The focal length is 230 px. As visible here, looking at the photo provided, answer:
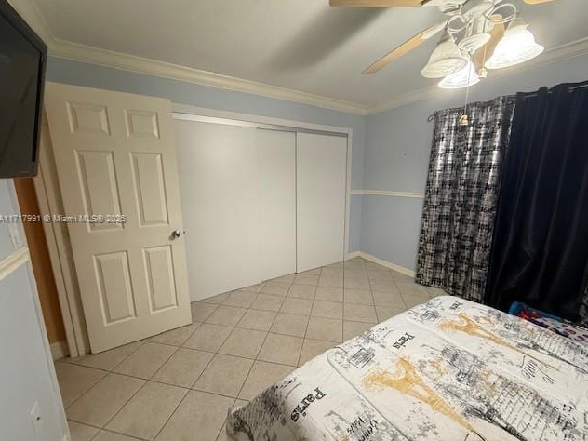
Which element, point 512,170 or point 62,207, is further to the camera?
point 512,170

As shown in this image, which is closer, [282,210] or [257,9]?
[257,9]

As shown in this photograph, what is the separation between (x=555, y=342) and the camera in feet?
3.42

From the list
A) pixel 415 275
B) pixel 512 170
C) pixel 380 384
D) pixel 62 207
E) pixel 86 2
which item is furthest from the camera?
pixel 415 275

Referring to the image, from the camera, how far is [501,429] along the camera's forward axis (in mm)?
693

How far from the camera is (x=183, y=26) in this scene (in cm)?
150

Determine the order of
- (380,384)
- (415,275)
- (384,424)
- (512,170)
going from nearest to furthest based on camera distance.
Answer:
(384,424), (380,384), (512,170), (415,275)

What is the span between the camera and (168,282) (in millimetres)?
1935

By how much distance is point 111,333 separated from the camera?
1.77 meters

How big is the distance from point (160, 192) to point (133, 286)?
0.76 m

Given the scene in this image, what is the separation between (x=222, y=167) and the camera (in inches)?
93.4

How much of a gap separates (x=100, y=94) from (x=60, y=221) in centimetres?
89

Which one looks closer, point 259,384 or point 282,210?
point 259,384

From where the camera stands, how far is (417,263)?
9.24ft

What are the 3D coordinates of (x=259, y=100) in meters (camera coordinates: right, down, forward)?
(-0.38, -1.29, 2.47)

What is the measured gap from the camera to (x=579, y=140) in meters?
1.70

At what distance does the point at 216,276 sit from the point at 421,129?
2921mm

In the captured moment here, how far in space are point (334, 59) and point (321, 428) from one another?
2.32 meters

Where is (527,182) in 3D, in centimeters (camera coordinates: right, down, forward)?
(197, -32, 193)

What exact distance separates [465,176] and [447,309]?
5.31 ft

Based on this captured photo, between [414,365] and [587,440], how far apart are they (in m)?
0.45

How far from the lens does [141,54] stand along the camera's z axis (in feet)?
5.93

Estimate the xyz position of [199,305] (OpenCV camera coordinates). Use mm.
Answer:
(-981, 886, 2392)
